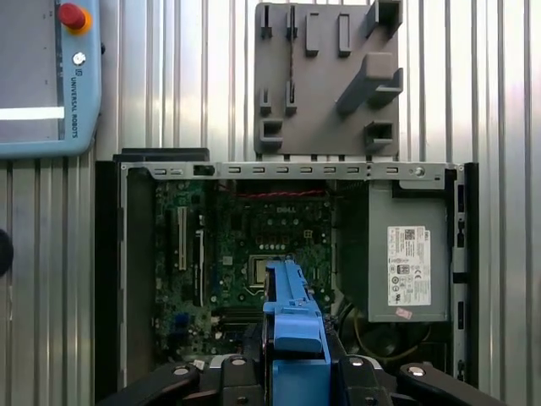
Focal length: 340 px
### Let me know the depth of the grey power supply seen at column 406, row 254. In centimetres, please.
approximately 32.6cm

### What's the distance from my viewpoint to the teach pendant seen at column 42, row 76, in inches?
approximately 17.4in

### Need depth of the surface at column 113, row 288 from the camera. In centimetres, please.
approximately 30.6cm

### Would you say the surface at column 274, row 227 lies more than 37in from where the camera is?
no

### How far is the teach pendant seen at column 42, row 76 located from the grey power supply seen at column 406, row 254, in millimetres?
approximately 504mm

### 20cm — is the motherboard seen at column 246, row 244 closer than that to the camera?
no

